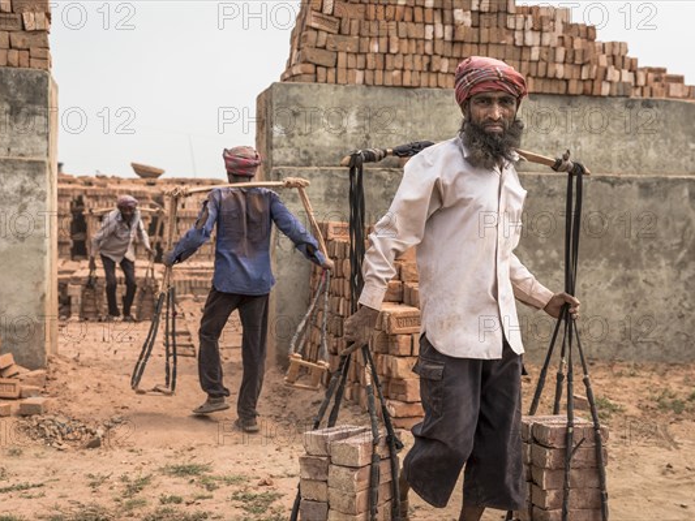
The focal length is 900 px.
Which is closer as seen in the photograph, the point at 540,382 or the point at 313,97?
the point at 540,382

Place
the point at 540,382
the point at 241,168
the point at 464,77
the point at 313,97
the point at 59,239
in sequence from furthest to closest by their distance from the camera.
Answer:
the point at 59,239 → the point at 313,97 → the point at 241,168 → the point at 540,382 → the point at 464,77

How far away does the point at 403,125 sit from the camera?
349 inches

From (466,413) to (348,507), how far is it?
0.69 meters

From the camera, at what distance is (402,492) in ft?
13.5

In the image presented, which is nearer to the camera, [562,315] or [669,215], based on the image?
[562,315]

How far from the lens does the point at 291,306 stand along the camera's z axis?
8530 mm

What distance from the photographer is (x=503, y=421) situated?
3.75 m

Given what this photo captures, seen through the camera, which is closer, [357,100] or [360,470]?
[360,470]

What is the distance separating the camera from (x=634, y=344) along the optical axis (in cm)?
921

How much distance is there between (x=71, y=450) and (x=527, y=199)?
493cm

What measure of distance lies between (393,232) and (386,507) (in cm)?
128

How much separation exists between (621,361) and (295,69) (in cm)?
442

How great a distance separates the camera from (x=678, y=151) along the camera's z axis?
9578 mm

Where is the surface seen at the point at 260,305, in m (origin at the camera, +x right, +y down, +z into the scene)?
(-0.68, 0.35, 7.00)

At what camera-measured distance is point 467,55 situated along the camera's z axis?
29.7 ft

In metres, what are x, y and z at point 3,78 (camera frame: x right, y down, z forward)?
(-3.04, -1.61, 7.91)

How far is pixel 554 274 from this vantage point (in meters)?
9.01

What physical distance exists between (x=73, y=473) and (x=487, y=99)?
3.86m

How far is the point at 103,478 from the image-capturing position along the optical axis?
5754mm

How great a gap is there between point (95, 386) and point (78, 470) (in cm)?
224

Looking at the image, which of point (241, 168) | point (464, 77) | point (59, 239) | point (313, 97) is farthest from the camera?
point (59, 239)

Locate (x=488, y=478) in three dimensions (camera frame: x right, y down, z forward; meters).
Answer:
(0.59, 0.92, 3.76)
